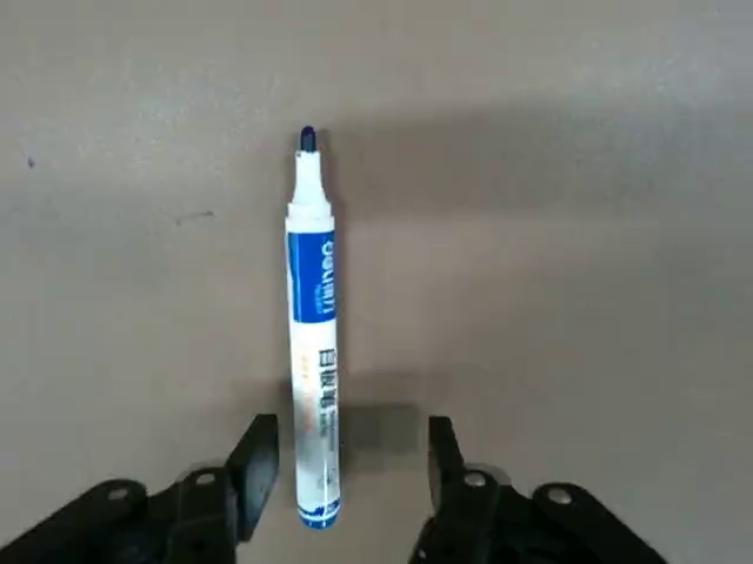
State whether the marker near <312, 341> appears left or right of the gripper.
Left
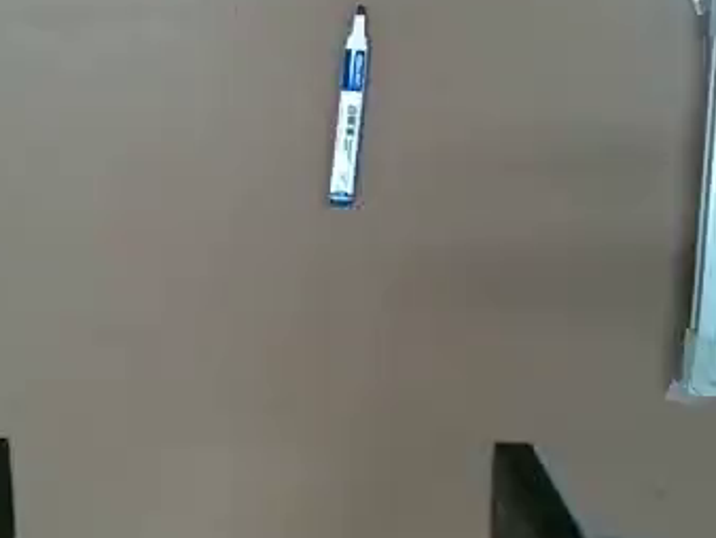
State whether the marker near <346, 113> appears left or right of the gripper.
Right
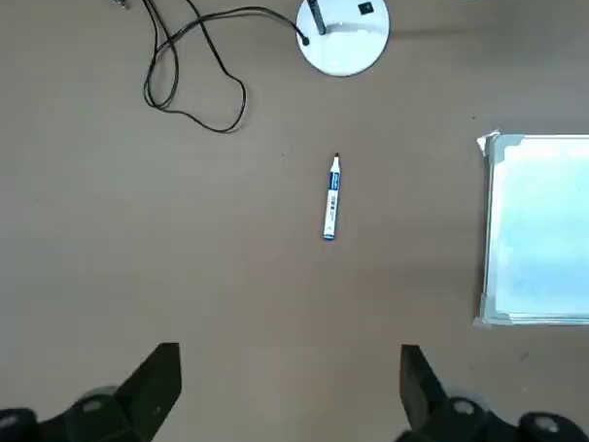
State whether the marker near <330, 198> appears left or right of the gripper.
Right
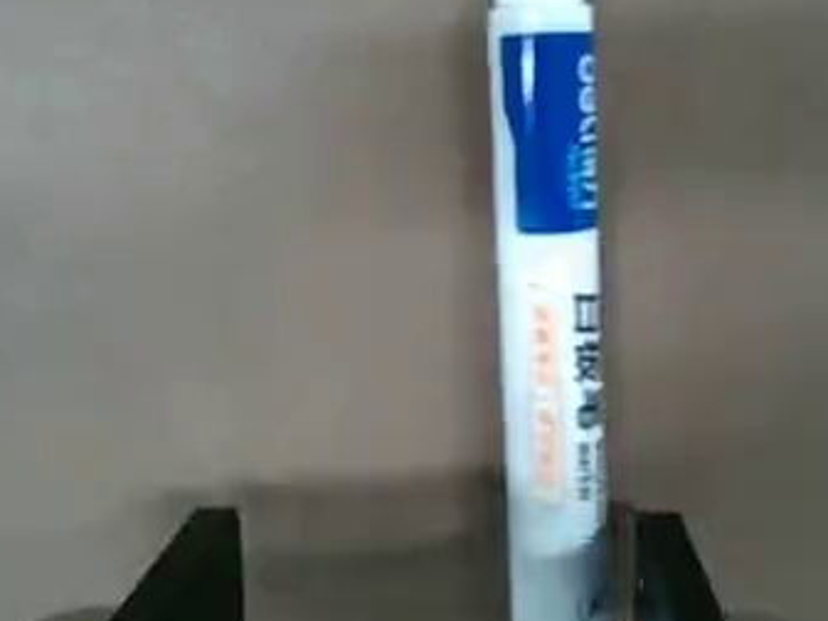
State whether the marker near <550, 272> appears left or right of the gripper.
Right
